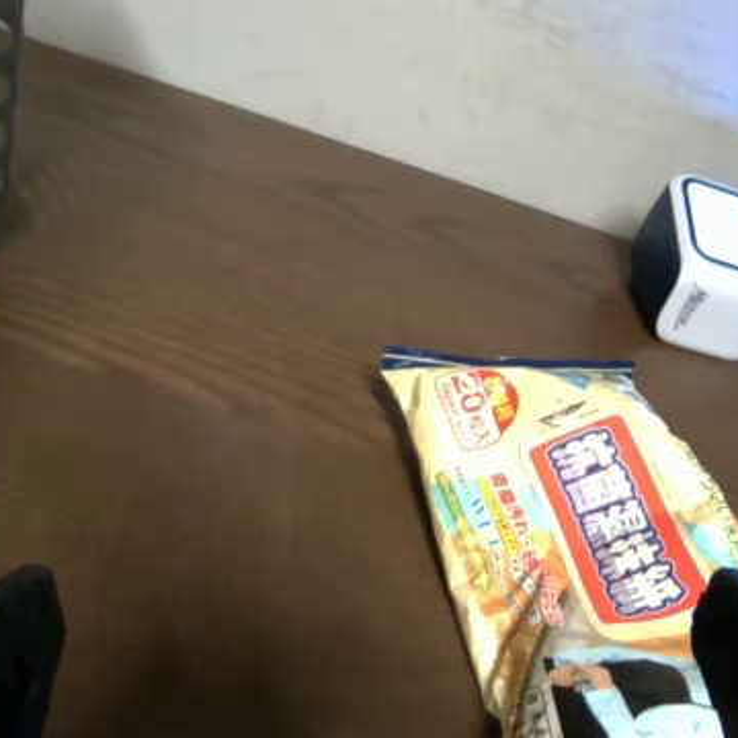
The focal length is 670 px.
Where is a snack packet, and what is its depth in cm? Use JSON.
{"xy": [589, 531], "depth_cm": 26.6}
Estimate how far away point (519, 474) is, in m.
0.284
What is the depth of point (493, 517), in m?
0.274
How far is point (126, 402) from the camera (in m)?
0.298
